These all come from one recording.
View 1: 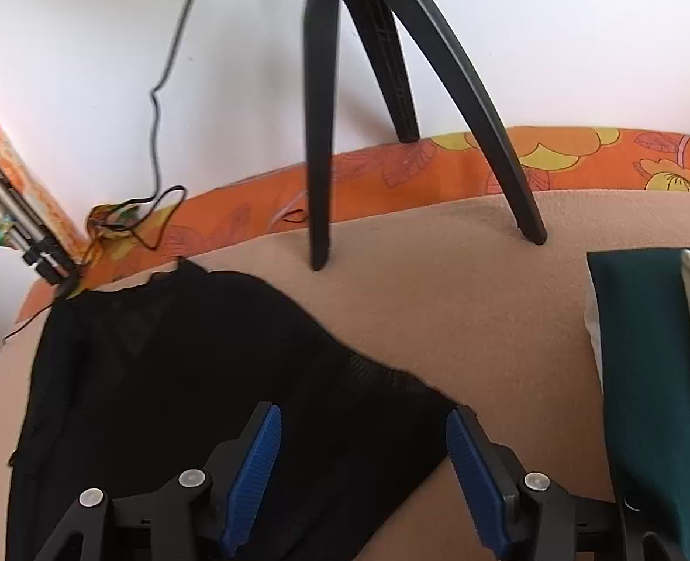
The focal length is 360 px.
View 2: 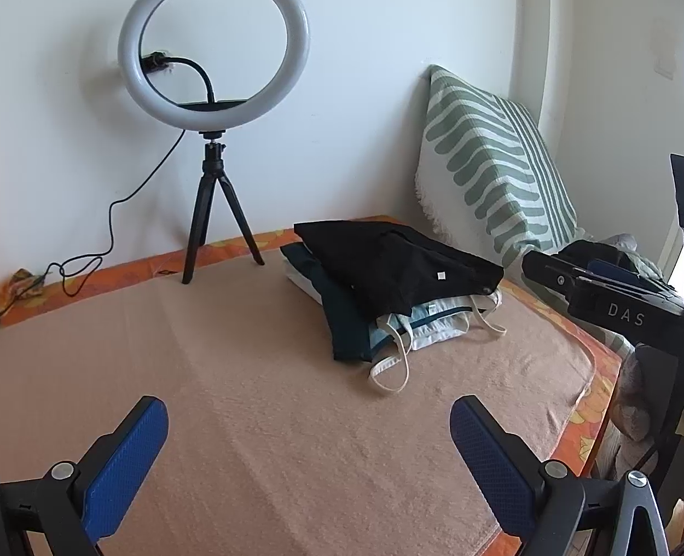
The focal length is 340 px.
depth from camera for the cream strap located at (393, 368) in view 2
The camera is 36.1cm from the cream strap located at (393, 368) in view 2.

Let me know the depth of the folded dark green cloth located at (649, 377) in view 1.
Roughly 6.6cm from the viewpoint.

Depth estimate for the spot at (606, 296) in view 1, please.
Roughly 8.8cm.

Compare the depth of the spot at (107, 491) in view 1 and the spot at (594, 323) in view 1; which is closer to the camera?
The spot at (594, 323) in view 1 is nearer.

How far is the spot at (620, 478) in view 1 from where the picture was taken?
Close to 5.9cm.

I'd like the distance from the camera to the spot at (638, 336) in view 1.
Estimated at 7.5cm.

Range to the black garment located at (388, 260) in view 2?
40.2cm or so.

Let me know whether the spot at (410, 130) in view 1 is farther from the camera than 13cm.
yes

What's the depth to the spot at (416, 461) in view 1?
The camera is 12.7cm from the spot at (416, 461) in view 1.

